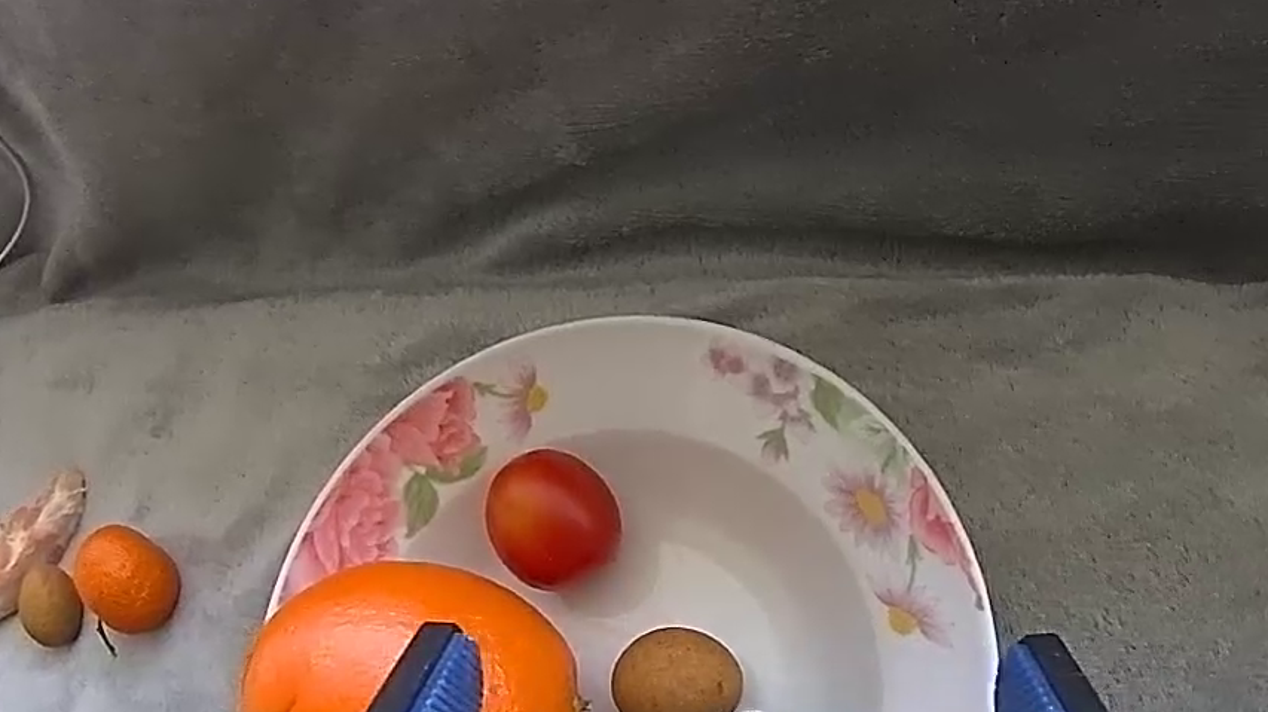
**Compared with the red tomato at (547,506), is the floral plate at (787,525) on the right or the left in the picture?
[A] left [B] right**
B

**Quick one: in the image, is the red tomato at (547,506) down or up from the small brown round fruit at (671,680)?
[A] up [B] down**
A

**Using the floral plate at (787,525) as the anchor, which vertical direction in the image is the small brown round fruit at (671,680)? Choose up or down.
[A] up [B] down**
B

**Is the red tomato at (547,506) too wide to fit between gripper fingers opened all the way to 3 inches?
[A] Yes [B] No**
B

